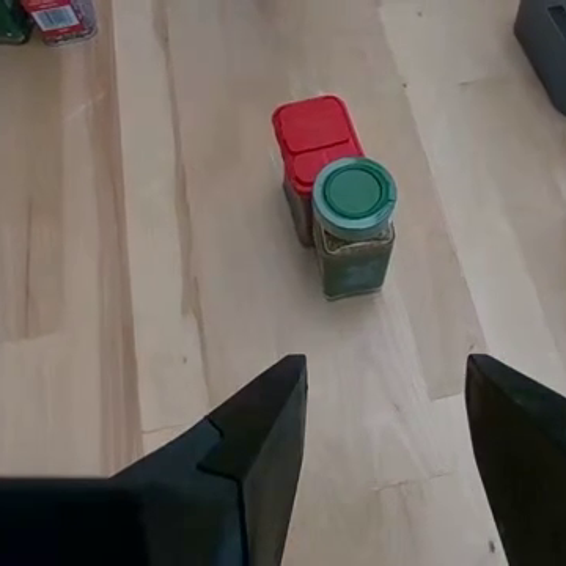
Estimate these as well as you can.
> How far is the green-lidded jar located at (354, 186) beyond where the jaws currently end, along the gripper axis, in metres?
0.175 metres
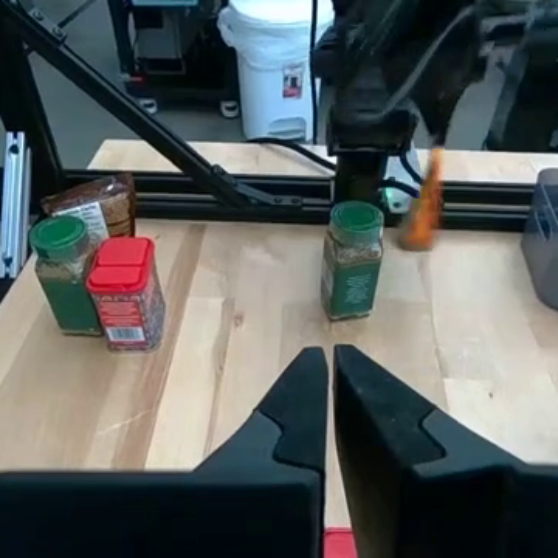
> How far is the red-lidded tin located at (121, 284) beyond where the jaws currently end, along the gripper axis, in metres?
0.274 metres
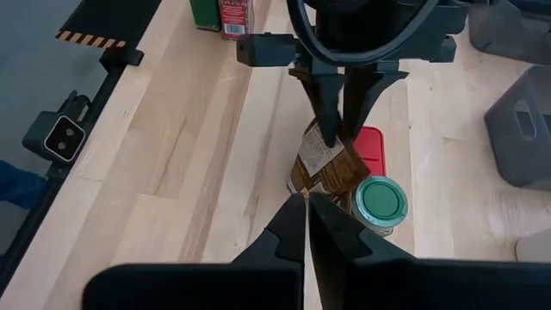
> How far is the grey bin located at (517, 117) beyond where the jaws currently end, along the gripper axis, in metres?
0.243 metres
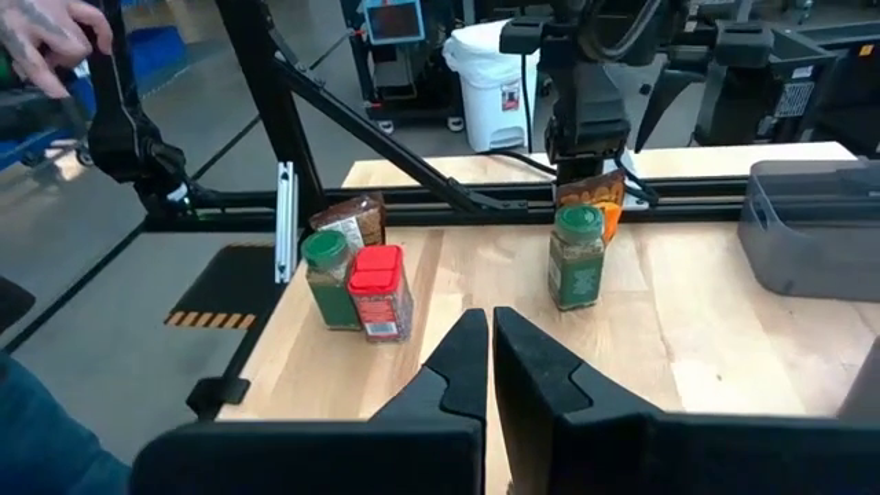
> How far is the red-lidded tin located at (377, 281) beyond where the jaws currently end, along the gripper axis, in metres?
0.285 metres
